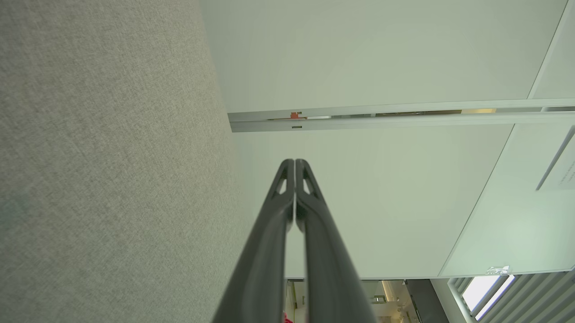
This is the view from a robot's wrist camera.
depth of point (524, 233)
roughly 98 cm
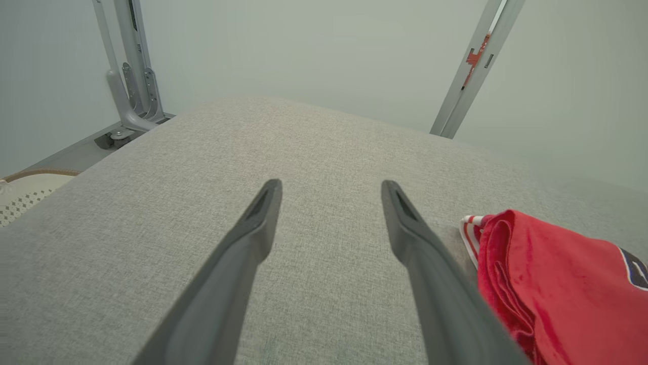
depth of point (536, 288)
roughly 18 cm
